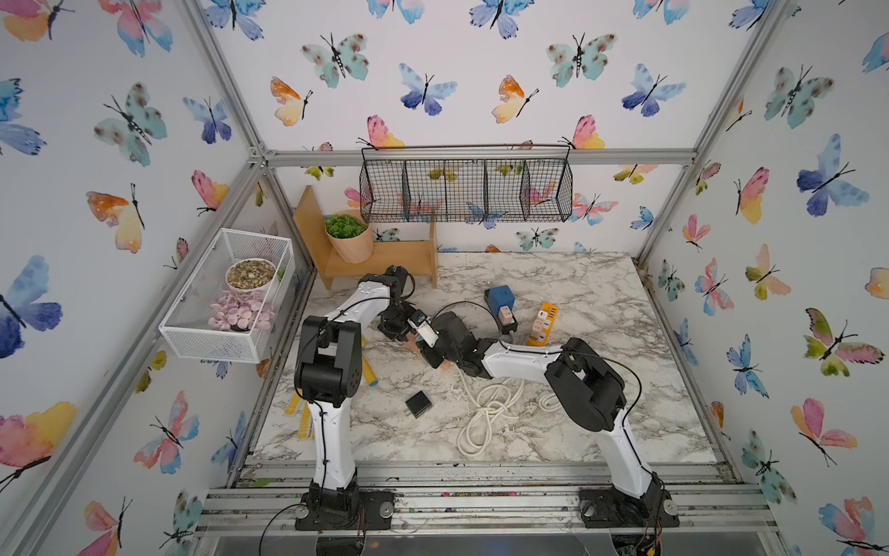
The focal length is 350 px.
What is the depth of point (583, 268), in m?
1.206
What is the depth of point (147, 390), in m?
0.634
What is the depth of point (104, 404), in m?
0.499
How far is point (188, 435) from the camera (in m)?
0.723
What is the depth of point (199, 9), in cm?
71.0
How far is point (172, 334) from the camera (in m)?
0.597
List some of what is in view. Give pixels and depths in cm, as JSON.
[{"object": "black plug adapter", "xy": [417, 403], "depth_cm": 88.4}, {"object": "black wire basket", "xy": [535, 183], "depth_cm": 100.1}, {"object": "white wire basket", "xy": [238, 308], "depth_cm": 63.2}, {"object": "bowl of pebbles", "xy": [252, 274], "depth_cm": 72.5}, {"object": "pink succulent flowers", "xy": [233, 310], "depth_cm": 63.1}, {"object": "potted green plant", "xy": [349, 233], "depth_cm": 103.1}]
